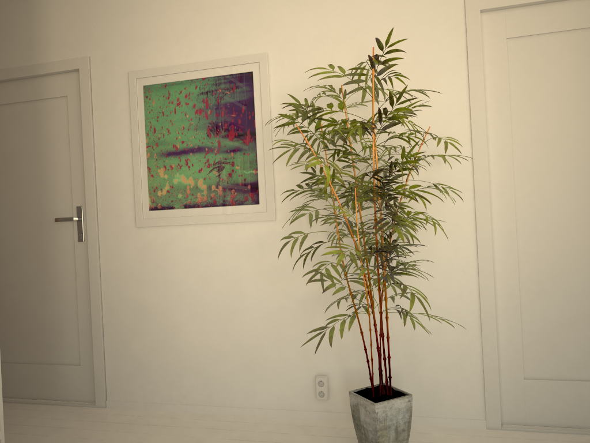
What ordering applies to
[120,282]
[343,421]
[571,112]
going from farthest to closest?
[120,282] > [343,421] > [571,112]

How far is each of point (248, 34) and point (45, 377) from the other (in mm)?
2347

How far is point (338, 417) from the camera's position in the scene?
2594 mm

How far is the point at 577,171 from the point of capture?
2337 mm

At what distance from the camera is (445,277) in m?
2.46

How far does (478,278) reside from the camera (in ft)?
7.93

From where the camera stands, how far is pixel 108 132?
2931mm

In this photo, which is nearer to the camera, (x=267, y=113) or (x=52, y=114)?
(x=267, y=113)

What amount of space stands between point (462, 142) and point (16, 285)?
2.73 meters

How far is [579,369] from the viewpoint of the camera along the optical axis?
2.34 m

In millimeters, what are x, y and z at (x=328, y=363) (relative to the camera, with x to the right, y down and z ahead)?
(172, 742, 2610)

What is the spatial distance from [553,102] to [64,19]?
8.88ft

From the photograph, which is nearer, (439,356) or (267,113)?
(439,356)

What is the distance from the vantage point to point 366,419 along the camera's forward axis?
214 centimetres

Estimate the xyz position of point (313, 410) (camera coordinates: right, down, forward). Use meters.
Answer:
(0.10, 0.99, 2.63)

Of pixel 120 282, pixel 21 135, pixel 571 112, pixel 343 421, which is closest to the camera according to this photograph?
pixel 571 112

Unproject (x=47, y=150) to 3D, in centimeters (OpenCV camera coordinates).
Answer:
(-149, -41, 308)

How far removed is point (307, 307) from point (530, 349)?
108 cm

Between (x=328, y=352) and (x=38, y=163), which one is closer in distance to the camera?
(x=328, y=352)

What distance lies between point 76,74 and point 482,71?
226cm

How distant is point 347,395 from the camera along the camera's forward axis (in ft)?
8.49

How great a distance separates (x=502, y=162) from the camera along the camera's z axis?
2412mm

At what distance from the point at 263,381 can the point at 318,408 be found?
0.32m
